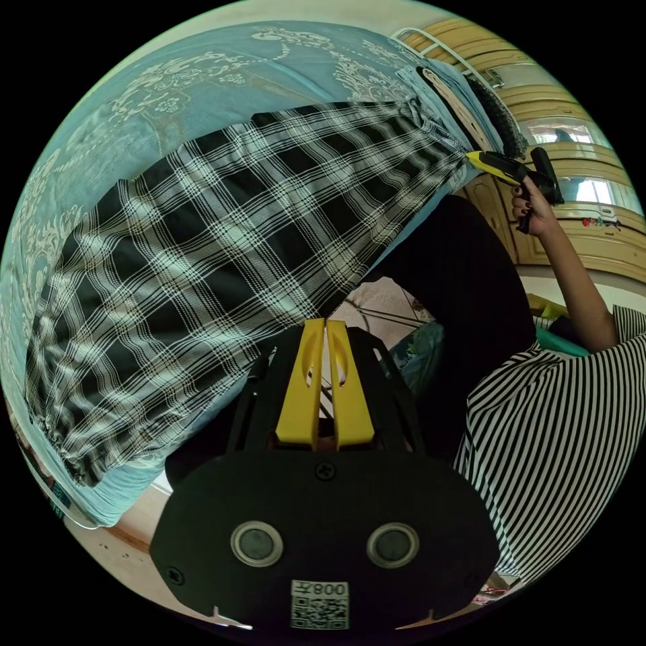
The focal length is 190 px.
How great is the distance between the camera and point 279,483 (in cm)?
4.3

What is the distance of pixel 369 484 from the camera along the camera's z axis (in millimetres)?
43

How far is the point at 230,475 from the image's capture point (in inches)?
1.70

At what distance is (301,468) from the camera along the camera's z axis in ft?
0.15

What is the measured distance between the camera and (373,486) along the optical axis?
0.04 metres

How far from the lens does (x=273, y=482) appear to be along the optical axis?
43 mm

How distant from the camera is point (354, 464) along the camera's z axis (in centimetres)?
4.8
